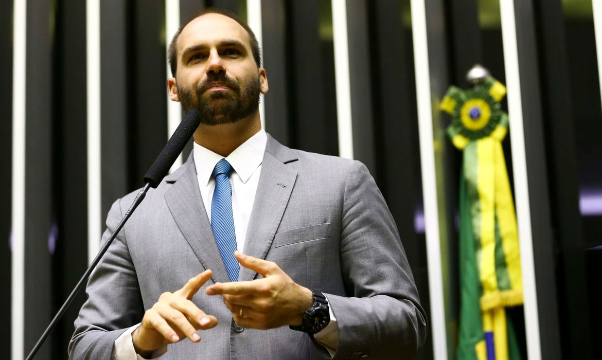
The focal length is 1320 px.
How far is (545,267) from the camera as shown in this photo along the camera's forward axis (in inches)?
207

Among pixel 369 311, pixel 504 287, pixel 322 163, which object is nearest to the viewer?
pixel 369 311

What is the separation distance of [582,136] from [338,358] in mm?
2794

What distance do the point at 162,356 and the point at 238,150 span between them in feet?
2.18

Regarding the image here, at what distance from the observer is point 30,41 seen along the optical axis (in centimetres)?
596

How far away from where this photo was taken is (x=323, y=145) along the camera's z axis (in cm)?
571

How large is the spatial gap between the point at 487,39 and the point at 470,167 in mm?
603

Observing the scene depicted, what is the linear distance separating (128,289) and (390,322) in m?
0.81

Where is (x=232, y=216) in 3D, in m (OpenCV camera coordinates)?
(-0.17, 0.09, 3.31)

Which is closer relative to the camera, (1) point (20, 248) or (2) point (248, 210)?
(2) point (248, 210)

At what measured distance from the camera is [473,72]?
5492 millimetres

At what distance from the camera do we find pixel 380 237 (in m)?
3.21

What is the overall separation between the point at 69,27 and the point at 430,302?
2.07m

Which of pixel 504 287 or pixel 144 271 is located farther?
pixel 504 287

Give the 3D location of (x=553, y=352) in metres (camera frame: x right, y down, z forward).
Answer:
(1.00, 0.68, 5.21)

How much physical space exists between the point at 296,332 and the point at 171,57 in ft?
4.41

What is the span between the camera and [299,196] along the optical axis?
3.33 metres

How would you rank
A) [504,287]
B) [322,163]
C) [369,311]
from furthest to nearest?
[504,287] > [322,163] > [369,311]

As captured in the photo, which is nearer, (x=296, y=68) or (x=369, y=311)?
(x=369, y=311)

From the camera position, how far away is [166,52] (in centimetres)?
595

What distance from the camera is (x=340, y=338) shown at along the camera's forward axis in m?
2.77

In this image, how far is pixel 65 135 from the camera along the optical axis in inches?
231

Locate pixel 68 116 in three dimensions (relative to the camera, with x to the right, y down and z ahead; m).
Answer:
(-1.04, -0.28, 5.87)
